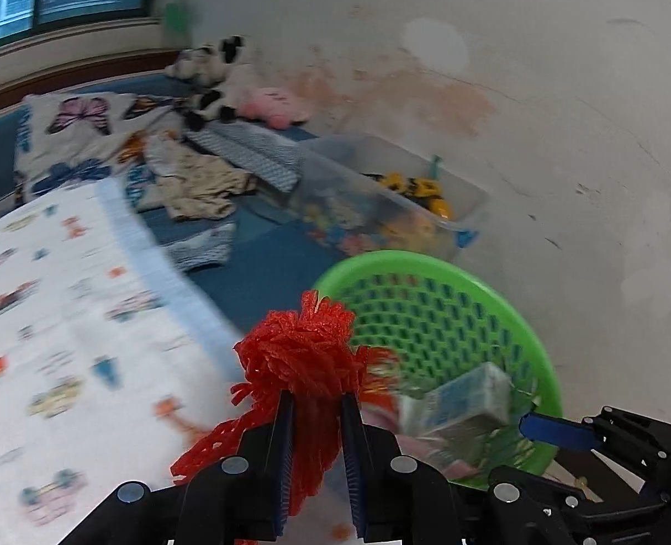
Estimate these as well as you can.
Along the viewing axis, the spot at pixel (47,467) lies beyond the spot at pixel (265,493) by 2.5 inches.
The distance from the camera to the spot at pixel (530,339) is 13.0 inches.
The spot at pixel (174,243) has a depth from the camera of 30.6 inches.
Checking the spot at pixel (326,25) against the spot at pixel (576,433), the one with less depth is the spot at pixel (576,433).
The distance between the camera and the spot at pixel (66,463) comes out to 5.3 inches.
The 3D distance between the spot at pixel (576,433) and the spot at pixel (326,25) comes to 45.8 inches.
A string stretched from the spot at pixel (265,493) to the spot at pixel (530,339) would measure 14.0 inches.
